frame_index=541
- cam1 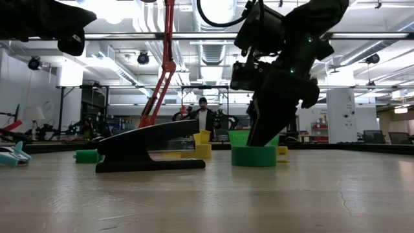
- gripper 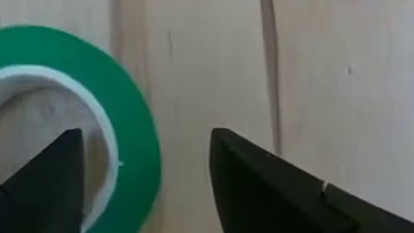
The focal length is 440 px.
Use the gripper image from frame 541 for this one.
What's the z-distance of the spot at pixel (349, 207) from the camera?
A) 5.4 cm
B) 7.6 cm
B)
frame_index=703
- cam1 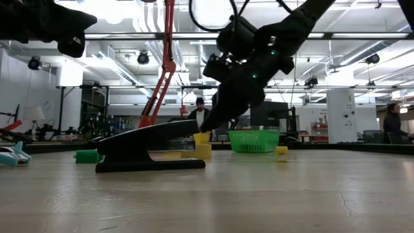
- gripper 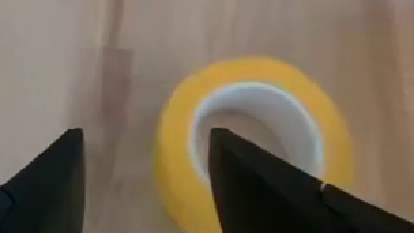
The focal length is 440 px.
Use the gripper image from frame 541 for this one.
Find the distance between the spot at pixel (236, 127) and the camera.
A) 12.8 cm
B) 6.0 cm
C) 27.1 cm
A)
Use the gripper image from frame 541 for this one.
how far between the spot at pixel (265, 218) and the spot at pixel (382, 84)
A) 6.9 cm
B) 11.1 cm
A)
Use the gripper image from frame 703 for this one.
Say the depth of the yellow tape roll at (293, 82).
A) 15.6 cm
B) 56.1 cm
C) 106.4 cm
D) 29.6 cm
A)
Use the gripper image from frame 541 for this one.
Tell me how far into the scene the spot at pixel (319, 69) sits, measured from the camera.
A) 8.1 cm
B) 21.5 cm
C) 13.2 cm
C)
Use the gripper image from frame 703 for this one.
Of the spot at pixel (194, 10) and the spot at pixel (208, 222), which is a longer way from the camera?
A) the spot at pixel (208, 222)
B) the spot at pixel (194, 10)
B)
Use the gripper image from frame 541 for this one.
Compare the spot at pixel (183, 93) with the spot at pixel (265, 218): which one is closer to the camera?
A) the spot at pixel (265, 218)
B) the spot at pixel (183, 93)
A)
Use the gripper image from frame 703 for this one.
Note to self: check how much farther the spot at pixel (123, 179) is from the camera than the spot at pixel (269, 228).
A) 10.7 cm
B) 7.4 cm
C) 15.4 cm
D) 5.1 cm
B)
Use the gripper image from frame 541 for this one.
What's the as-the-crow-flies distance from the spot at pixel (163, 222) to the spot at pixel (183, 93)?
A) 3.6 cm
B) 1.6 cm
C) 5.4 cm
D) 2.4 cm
A)
